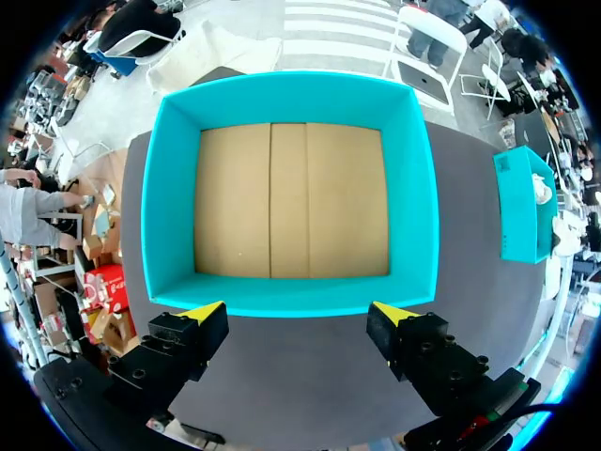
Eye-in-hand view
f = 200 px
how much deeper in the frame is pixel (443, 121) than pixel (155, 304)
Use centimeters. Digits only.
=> 43.2
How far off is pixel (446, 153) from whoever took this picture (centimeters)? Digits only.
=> 34.0
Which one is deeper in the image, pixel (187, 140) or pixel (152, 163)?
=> pixel (187, 140)
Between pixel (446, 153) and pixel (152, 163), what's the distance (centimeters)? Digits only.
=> 56.1
